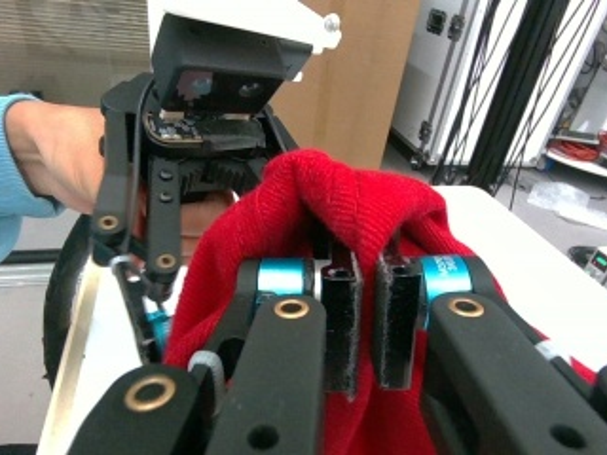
**Question:** Estimate the camera's range to the spot at pixel <459, 36>. Answer in a sentence.
**Answer:** The depth of the spot at pixel <459, 36> is 192.4 cm.

**Question:** how far between the spot at pixel <459, 36> and the spot at pixel <105, 137>
Answer in a sentence.
**Answer:** A string stretched from the spot at pixel <459, 36> to the spot at pixel <105, 137> would measure 212.7 cm.

**Question:** how far is the spot at pixel <262, 311> from the spot at pixel <336, 372> in real life
Answer in a sentence.
**Answer:** The actual distance between the spot at pixel <336, 372> and the spot at pixel <262, 311> is close to 2.9 cm.

**Question:** Based on this photo, what's the distance between the spot at pixel <281, 38> and the spot at pixel <196, 317>? Answer in a sentence.
**Answer:** As the crow flies, the spot at pixel <281, 38> to the spot at pixel <196, 317> is 11.4 cm.

**Question:** Please tell me whether the spot at pixel <262, 311> or the spot at pixel <196, 317> is farther from the camera. Answer in a sentence.
**Answer:** As for the spot at pixel <262, 311> and the spot at pixel <196, 317>, the farther away is the spot at pixel <196, 317>.

**Question:** Please report the distance between the lens and the spot at pixel <403, 334>. Answer in a sentence.
**Answer:** The estimated depth of the spot at pixel <403, 334> from the camera is 8.4 cm.

**Question:** The spot at pixel <281, 38> — depth? Answer in a sentence.
**Answer:** In this image, the depth of the spot at pixel <281, 38> is roughly 16.1 cm.

**Question:** Along the viewing direction, how far away is the spot at pixel <105, 137>? Answer in a sentence.
**Answer:** The spot at pixel <105, 137> is at a depth of 15.9 cm.

